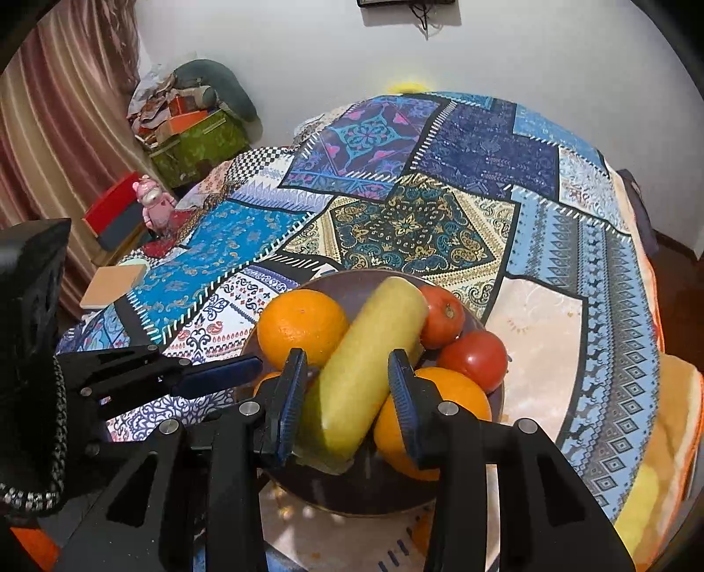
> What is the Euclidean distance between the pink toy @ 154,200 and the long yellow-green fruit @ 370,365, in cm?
Around 94.0cm.
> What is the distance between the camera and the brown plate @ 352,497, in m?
0.129m, roughly.
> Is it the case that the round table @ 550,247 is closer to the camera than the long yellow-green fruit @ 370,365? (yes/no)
No
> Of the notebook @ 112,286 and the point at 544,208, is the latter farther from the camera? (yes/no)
No
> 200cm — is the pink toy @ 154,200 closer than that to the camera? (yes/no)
Yes
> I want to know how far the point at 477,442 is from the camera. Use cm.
5.9cm.
